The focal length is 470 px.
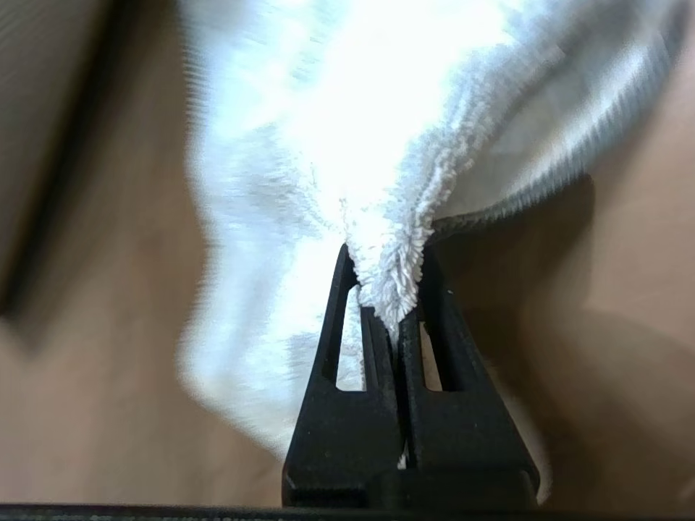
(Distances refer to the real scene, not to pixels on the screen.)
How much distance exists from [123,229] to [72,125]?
0.07 m

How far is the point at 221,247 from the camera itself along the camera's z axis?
0.691ft

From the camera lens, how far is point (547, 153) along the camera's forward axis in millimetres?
128

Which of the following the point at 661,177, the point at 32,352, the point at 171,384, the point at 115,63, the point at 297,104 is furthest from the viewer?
the point at 32,352

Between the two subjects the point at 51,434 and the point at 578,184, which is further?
the point at 51,434

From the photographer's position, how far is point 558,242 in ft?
0.50

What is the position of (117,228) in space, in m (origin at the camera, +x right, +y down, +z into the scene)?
(-0.137, -0.019, 0.276)

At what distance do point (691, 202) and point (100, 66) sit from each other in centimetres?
27.2

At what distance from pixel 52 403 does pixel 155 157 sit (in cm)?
26.3

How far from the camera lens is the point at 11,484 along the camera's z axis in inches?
18.63

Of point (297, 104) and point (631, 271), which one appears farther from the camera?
point (297, 104)

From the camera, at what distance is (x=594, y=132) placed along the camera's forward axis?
12.7cm

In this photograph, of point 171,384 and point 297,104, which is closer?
point 297,104

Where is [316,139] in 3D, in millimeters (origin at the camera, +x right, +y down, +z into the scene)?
(-11, -43, 166)

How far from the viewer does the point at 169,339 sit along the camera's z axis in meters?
0.28

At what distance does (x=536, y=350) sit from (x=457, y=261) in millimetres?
42

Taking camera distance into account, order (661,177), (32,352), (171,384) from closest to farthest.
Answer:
(661,177)
(171,384)
(32,352)

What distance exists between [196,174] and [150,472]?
224 millimetres

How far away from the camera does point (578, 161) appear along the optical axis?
134 mm

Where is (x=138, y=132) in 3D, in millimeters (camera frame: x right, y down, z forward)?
(-111, -68, 246)

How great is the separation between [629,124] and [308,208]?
0.11m

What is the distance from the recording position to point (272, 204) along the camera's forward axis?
18.9cm

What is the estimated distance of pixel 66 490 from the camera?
0.40 m
